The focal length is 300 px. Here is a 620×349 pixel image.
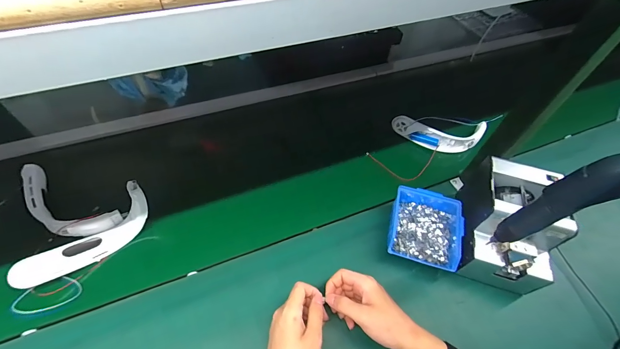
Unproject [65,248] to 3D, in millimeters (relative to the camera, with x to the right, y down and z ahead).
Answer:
(-422, 128, 514)

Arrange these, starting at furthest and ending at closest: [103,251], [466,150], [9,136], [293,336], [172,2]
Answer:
[9,136], [466,150], [103,251], [293,336], [172,2]

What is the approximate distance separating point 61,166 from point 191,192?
514 millimetres

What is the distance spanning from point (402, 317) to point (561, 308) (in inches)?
14.00

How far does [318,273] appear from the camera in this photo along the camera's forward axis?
1.831ft

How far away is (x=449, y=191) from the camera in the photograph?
69.5cm

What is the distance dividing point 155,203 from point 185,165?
230 millimetres

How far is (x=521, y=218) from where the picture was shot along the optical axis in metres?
0.381

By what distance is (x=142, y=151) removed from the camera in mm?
1325

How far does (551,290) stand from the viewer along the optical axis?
0.564 metres

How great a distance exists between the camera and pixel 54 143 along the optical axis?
1112 millimetres

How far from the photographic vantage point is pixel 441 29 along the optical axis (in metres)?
1.332

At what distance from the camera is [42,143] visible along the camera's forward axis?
3.558ft

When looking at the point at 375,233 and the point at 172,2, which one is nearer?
the point at 172,2

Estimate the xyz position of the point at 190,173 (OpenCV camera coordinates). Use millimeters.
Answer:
(-588, -6, 1467)

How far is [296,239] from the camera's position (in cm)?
60.5

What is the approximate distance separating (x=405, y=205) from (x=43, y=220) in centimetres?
69.3

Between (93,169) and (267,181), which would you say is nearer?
(93,169)

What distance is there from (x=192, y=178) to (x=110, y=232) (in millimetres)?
959

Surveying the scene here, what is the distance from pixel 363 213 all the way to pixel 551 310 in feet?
1.254

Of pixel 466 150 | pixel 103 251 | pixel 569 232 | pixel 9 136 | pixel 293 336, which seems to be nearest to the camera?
pixel 293 336

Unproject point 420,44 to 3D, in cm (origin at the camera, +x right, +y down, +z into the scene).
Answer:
(53.3, -62.8, 143.7)

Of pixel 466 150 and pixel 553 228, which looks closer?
pixel 553 228
